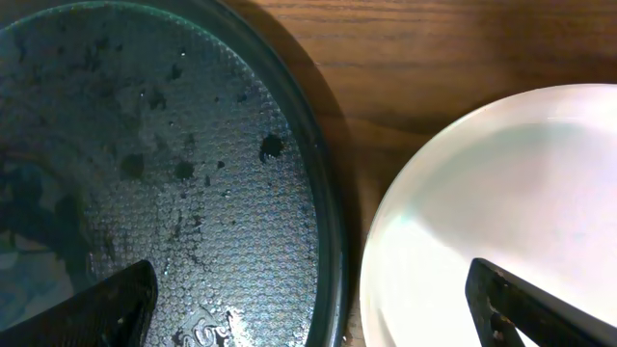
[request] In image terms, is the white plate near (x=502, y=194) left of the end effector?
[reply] nope
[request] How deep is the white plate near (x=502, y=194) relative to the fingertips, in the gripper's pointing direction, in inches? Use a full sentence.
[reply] Only counting the approach direction, the white plate near (x=502, y=194) is forward of the fingertip plane by 2.7 in.
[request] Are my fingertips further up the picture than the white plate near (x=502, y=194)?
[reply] Nope.
